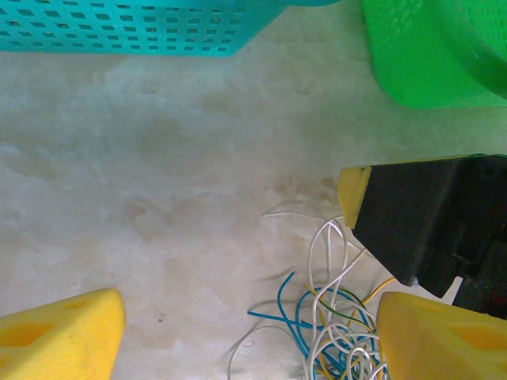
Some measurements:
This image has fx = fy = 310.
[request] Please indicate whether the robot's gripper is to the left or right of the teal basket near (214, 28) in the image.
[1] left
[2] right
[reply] 2
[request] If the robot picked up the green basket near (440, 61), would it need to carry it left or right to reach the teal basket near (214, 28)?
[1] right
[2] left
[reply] 2
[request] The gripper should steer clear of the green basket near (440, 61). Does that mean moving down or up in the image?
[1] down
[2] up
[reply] 1
